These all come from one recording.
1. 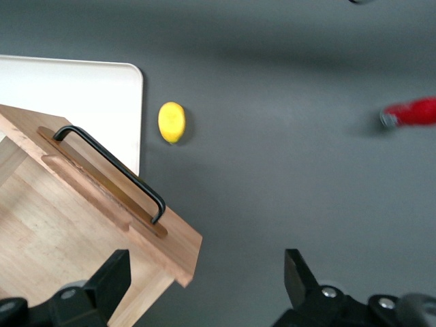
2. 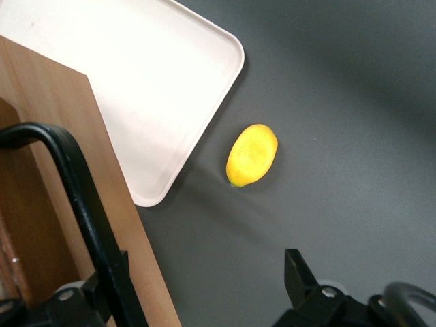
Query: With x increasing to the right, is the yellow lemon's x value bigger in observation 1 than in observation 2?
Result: no
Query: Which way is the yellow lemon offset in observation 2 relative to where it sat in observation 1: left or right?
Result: right
